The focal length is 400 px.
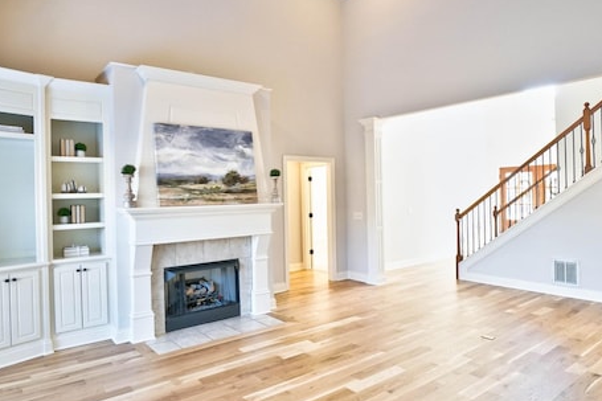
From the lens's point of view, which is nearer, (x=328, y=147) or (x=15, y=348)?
(x=15, y=348)

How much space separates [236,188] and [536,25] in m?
4.23

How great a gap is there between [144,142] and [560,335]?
504cm

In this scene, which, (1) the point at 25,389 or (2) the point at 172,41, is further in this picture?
(2) the point at 172,41

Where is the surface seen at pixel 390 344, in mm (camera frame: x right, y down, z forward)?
(936, 1489, 4145)

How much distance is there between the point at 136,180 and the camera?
14.8 ft

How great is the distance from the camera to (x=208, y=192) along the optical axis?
4.88 m

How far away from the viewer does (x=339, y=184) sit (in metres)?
7.24

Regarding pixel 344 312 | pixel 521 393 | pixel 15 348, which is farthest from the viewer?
pixel 344 312

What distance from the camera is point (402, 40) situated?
624 cm

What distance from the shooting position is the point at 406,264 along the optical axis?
8423 mm

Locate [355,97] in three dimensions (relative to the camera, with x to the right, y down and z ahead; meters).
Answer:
(0.98, -1.86, 7.10)

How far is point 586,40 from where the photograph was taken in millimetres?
4400

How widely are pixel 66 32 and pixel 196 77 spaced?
5.08 feet

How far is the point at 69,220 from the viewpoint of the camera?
451cm

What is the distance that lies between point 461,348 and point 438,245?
5.44 metres

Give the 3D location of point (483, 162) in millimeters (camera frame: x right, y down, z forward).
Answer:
(4685, -991, 10094)

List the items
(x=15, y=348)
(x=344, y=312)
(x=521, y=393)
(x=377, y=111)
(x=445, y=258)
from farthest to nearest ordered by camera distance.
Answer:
(x=445, y=258) > (x=377, y=111) > (x=344, y=312) > (x=15, y=348) > (x=521, y=393)

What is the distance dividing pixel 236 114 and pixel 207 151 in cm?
68

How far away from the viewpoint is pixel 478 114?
33.3 feet

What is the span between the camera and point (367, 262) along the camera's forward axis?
274 inches

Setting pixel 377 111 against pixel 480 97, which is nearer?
pixel 480 97

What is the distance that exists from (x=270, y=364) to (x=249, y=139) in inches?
110
